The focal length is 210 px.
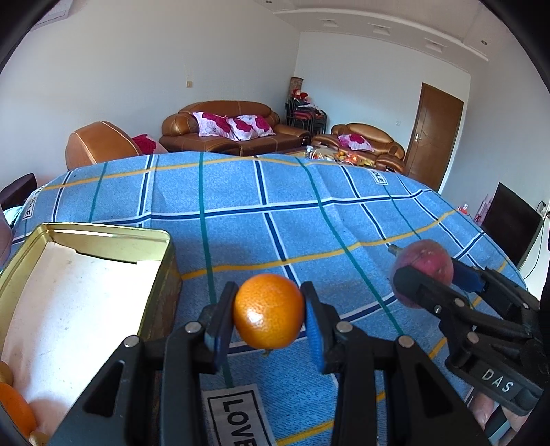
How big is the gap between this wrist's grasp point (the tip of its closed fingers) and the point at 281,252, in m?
0.092

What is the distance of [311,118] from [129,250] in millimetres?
3784

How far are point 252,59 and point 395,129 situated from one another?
9.021ft

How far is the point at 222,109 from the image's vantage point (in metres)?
2.354

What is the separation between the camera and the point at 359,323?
162 mm

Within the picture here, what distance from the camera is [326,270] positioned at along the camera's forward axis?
211 millimetres

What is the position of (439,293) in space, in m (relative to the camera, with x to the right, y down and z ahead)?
(0.092, 0.032, 0.082)

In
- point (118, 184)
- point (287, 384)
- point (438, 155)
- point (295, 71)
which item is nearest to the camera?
point (287, 384)

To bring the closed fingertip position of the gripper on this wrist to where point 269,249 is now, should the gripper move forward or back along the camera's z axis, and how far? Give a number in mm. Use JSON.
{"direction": "forward", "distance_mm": 90}

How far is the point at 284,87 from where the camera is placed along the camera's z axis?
3.376 m

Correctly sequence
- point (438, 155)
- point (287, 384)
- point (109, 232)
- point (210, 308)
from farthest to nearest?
point (438, 155)
point (109, 232)
point (287, 384)
point (210, 308)

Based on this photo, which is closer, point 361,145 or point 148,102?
point 148,102

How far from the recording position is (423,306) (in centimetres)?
9.0

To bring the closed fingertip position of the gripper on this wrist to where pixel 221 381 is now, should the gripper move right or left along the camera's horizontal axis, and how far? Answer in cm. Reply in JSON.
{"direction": "left", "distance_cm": 3.2}

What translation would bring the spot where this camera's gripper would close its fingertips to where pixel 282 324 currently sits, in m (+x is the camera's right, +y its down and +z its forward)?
(0.006, 0.005, -0.043)

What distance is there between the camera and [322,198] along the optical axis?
28.2cm

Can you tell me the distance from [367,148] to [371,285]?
3234 mm

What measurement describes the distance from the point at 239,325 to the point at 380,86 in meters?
4.307

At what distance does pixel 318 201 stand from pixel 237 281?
0.527 feet

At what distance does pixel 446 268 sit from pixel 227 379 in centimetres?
16.3

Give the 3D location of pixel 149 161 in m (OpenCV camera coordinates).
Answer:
(-0.168, -0.103, 0.250)

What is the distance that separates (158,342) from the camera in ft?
0.227

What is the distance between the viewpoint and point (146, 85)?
5.165 feet

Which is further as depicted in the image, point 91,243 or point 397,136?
point 397,136

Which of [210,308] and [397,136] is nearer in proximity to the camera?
[210,308]

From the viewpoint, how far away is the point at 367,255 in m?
0.228

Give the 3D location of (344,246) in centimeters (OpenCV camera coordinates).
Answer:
(9.0, 1.4, 24.0)
